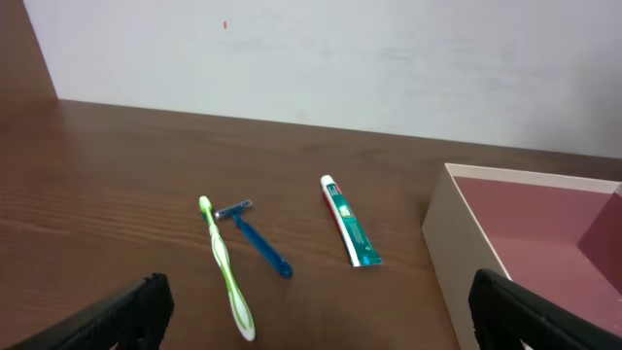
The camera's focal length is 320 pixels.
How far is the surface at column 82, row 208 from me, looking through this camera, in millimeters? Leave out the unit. 362
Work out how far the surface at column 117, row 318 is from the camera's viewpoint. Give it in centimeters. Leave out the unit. 7.0
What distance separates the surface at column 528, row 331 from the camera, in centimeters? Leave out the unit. 7.1
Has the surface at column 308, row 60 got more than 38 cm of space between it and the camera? Yes.
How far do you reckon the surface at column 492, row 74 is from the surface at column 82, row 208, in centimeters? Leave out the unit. 64.1
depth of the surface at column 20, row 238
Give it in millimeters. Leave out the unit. 316
